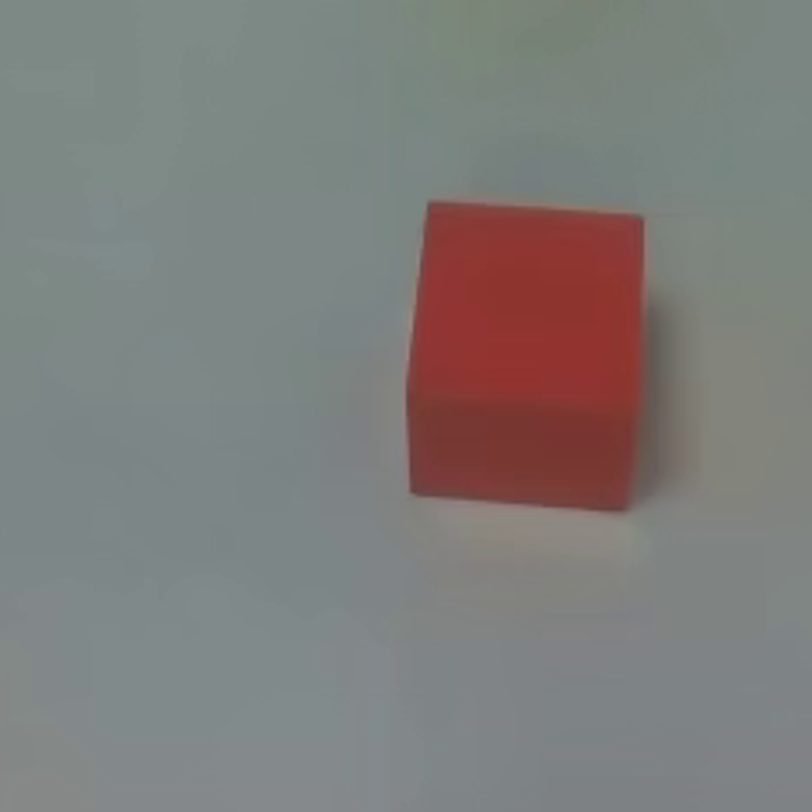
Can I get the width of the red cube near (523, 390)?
0.040 m

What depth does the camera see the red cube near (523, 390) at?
0.369 m

